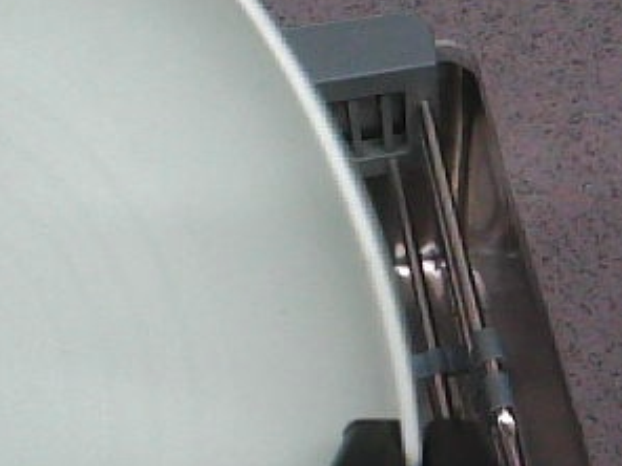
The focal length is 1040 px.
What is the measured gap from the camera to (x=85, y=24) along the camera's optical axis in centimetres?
16.0

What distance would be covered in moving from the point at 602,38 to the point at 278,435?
15.74 inches

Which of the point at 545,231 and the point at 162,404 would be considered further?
the point at 545,231

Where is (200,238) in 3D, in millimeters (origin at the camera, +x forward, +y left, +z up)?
(157, 16, -1)

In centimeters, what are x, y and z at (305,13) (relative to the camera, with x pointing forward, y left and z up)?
(53.6, 0.2, 11.1)

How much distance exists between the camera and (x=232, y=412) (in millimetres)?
158

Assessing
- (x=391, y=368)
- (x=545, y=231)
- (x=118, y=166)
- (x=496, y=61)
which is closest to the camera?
(x=391, y=368)

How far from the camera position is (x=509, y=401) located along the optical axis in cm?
42.5

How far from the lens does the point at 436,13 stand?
1.725 ft

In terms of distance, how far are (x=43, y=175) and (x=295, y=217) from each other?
0.145ft

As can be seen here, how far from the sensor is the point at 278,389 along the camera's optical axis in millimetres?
154

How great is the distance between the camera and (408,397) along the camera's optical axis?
0.134m

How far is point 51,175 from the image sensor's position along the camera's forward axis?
169 millimetres

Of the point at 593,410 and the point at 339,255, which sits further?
the point at 593,410

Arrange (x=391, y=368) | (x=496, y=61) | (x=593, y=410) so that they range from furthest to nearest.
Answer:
(x=496, y=61)
(x=593, y=410)
(x=391, y=368)

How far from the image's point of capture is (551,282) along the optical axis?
1.440 feet

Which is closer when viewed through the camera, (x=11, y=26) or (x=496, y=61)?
(x=11, y=26)

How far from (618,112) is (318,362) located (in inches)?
14.47

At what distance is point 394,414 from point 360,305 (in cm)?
1.6

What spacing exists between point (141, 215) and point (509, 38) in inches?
15.09

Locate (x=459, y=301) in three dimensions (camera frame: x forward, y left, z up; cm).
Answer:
(46.5, -6.7, -3.1)

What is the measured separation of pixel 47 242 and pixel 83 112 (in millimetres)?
23

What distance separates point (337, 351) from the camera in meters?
0.149
